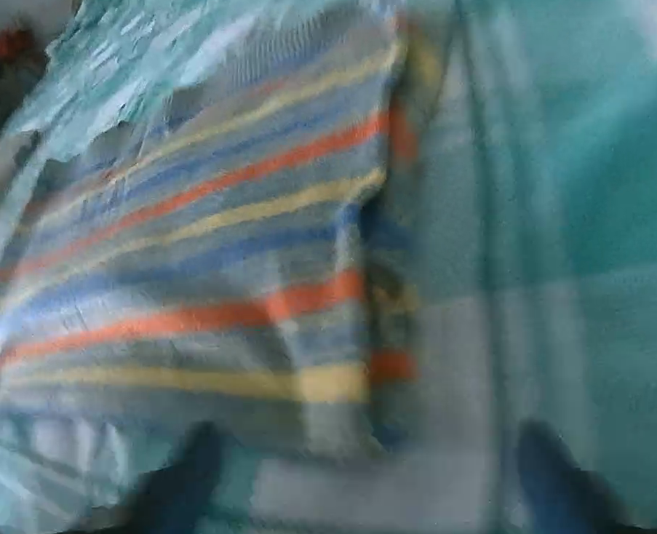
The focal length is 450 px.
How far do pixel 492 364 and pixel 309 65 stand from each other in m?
0.197

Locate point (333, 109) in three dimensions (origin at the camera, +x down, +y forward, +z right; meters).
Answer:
(-0.075, 0.204, 0.002)

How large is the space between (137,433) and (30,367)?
0.432 feet

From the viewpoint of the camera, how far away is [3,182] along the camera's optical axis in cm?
58.8

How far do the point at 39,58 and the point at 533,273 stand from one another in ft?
7.803

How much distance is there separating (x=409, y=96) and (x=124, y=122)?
293mm

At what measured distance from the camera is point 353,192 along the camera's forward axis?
168 millimetres

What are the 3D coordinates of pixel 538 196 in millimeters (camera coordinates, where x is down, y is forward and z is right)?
(-27, 147, 74)

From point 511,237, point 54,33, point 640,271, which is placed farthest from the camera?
point 54,33

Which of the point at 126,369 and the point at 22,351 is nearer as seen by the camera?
the point at 126,369

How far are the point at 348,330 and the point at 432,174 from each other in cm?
7.7

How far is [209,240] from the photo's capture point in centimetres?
19.6

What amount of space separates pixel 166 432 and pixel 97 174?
260 millimetres

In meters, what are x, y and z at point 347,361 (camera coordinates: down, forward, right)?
(0.029, 0.132, 0.006)

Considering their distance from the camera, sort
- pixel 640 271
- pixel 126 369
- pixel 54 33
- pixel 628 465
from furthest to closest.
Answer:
pixel 54 33 > pixel 126 369 > pixel 640 271 > pixel 628 465

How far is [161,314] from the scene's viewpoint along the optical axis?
0.607ft

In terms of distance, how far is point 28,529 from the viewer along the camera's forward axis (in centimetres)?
17.0

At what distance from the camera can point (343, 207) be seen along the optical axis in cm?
16.5

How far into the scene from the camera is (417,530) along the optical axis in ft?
0.357

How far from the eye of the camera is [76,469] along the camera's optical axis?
17.8 cm

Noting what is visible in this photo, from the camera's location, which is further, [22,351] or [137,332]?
[22,351]

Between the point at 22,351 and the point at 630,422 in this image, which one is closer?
the point at 630,422

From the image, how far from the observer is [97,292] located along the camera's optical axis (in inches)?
8.77
